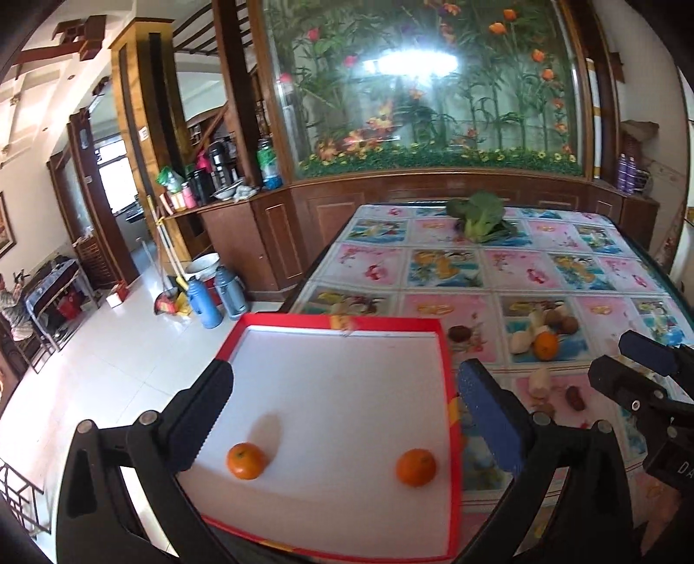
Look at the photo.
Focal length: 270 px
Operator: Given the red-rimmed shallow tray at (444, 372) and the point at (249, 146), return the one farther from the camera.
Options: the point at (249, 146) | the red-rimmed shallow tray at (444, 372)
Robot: the point at (249, 146)
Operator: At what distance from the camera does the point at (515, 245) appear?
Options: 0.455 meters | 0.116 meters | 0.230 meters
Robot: 0.455 meters
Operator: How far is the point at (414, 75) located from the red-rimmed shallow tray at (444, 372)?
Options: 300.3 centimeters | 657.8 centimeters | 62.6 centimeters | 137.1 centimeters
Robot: 137.1 centimeters
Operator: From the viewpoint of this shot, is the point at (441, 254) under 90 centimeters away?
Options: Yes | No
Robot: Yes
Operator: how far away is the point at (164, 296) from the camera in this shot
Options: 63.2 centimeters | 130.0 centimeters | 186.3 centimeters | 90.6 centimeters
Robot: 186.3 centimeters
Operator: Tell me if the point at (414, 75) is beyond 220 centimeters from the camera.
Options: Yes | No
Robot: No
